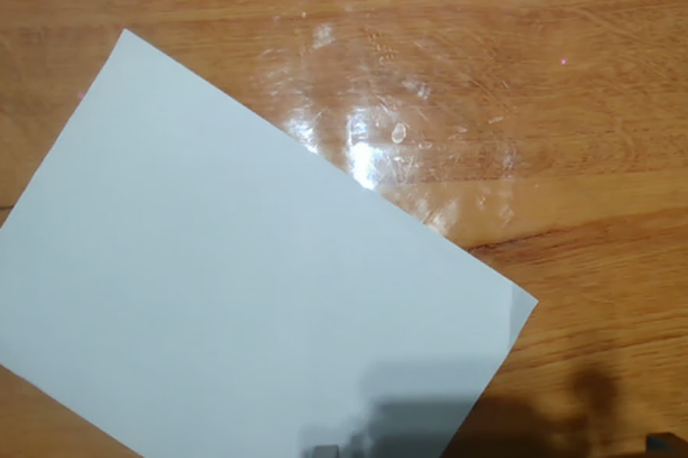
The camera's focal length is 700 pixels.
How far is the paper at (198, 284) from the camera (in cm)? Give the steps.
True size ≈ 29.7 cm
Edges: (33, 177), (446, 444)
Size in pixels = √((446 - 33)² + (444 - 177)²) = 492 px
Depth = focal length · true size / size in pixels = 700 · 29.7 / 492 = 42.3 cm
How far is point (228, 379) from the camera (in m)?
0.430
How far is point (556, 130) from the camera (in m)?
0.424
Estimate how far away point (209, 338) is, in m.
0.429
